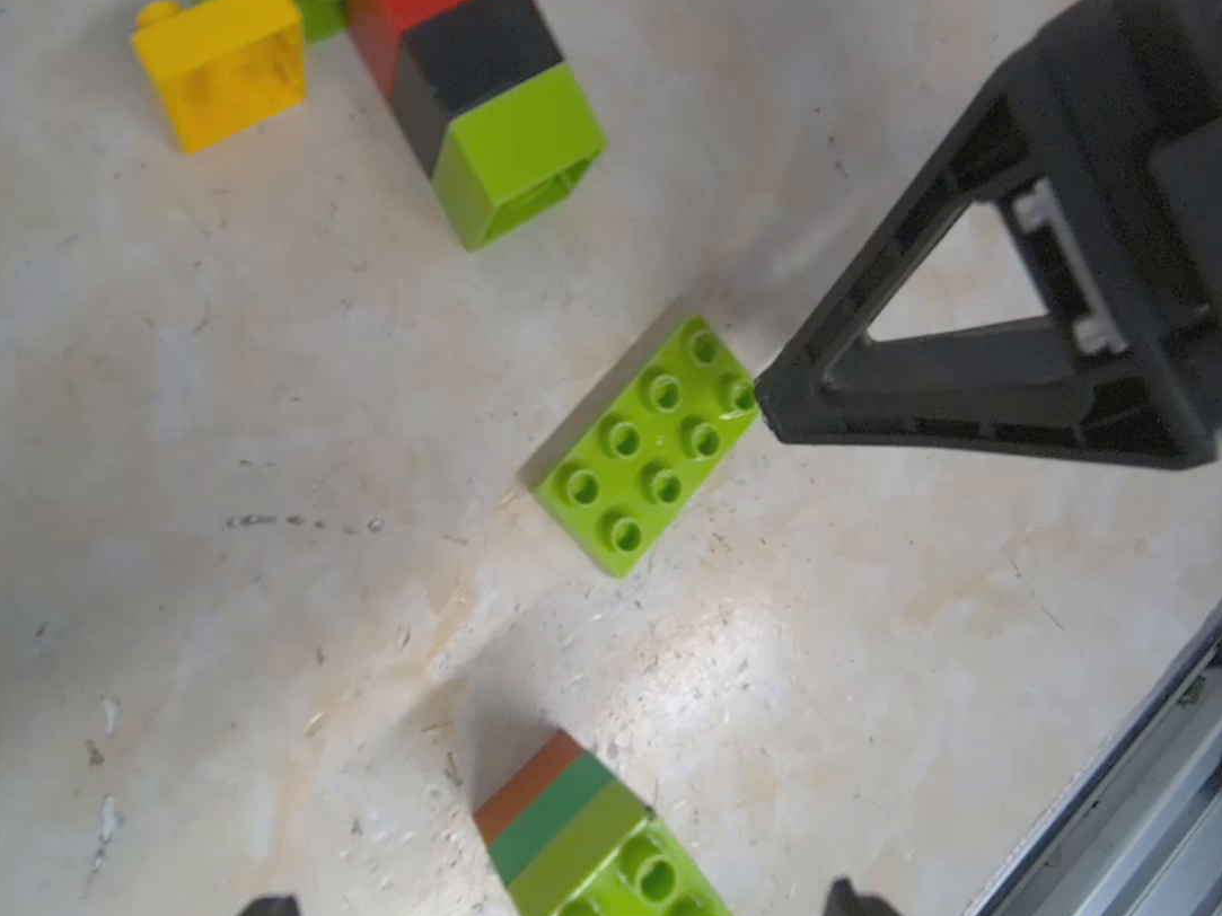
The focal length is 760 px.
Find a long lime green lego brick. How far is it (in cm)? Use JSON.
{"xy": [622, 485], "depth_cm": 19.2}
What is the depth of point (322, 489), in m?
0.18
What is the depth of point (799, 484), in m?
0.22
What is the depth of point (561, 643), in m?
0.20
